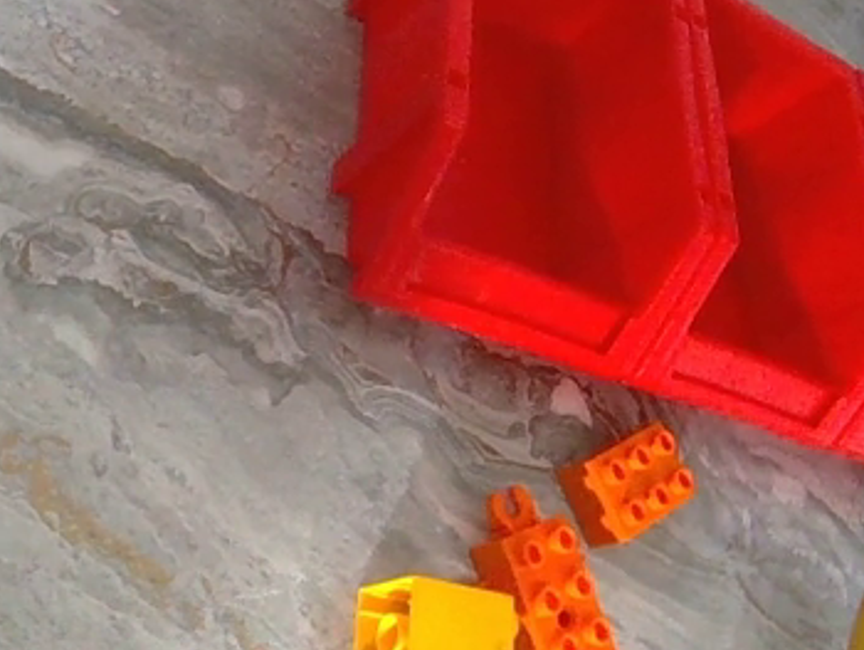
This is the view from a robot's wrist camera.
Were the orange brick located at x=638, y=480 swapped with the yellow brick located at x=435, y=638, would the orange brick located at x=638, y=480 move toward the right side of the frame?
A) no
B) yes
A
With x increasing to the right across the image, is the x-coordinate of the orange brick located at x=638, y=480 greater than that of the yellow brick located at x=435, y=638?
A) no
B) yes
B
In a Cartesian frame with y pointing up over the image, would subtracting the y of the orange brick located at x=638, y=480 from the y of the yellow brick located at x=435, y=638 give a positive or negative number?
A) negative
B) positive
A
